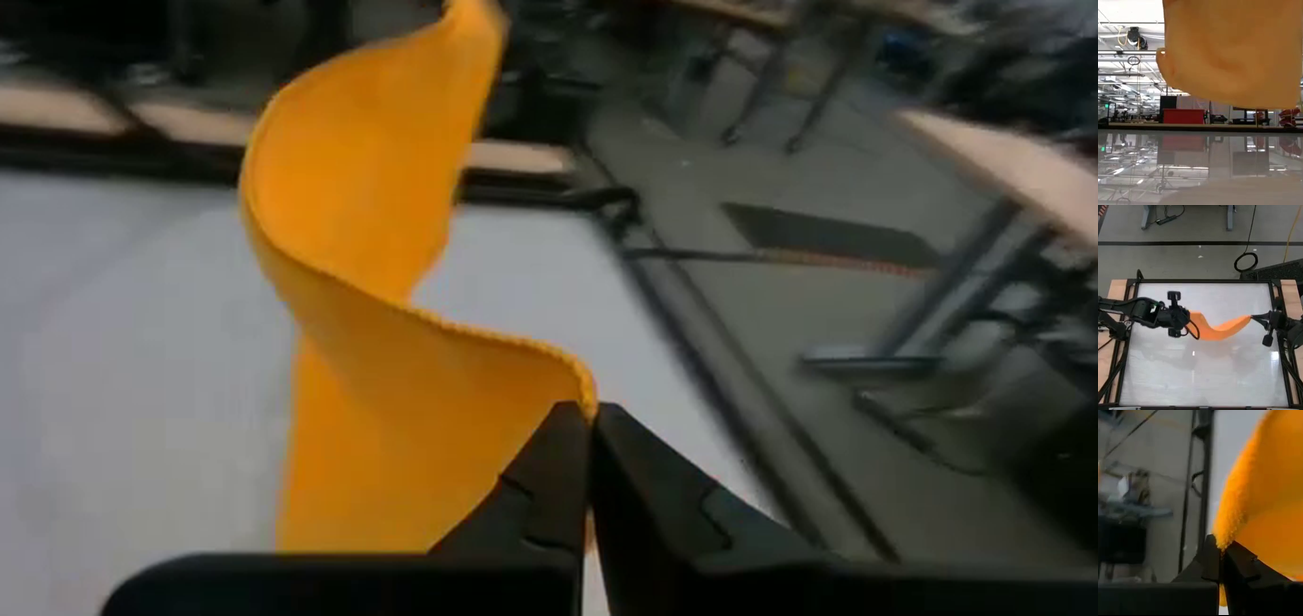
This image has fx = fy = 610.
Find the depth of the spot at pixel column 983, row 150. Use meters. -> Approx. 1.99 m.
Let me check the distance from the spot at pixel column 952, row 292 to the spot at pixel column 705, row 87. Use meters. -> Approx. 2.44 m.
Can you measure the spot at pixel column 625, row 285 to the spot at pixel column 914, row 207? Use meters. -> Approx. 3.79 m.
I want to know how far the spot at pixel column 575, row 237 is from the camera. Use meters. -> Approx. 0.84 m.
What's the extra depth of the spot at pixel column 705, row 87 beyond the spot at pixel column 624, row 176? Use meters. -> Approx. 1.19 m.
